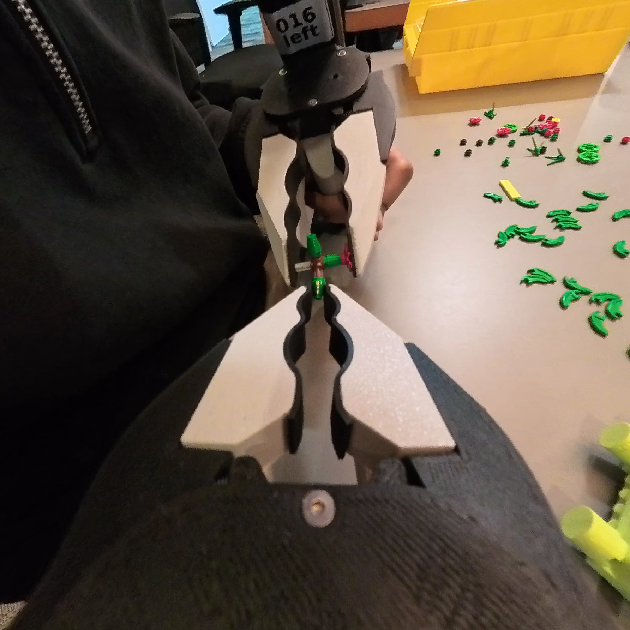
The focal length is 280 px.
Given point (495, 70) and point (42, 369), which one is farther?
point (495, 70)

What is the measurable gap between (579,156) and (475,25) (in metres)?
0.249

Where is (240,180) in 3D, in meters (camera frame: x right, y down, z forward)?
(-0.076, -0.137, 0.289)

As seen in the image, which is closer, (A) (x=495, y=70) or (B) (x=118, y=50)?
(B) (x=118, y=50)

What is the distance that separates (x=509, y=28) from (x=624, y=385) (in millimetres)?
488

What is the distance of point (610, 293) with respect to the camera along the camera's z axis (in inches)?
7.76

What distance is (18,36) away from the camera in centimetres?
10.9

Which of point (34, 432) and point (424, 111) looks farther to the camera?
point (424, 111)

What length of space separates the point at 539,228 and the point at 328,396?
238mm

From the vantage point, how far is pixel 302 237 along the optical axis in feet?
0.651

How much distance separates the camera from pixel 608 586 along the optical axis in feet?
0.396

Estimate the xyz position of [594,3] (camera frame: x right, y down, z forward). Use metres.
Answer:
(0.354, -0.394, 0.349)

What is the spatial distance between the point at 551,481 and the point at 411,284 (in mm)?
147

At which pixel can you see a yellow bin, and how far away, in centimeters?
(513,39), 38.6 centimeters

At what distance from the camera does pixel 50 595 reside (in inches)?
1.76

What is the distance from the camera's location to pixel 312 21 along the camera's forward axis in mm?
169

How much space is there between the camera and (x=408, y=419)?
70 mm

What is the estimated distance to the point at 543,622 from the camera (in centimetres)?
3.8
